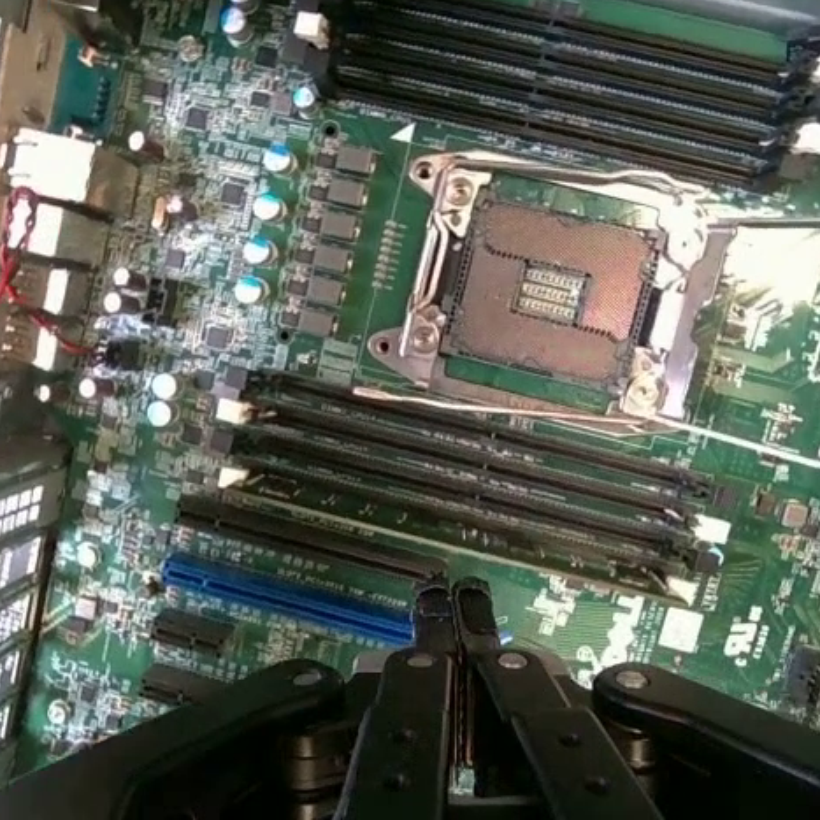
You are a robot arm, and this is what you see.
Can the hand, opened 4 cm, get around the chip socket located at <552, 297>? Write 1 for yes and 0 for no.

0

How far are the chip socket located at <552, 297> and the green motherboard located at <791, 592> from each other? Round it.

Approximately 12 cm.

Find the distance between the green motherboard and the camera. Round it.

The camera is 22 cm from the green motherboard.

